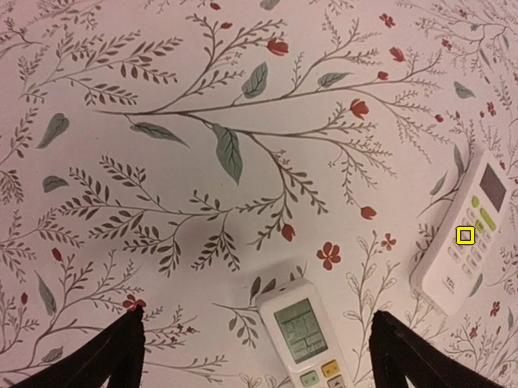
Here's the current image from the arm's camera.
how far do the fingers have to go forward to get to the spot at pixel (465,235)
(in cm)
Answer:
7.3 cm.
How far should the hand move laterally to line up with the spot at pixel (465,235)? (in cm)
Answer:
15.6 cm to the right.
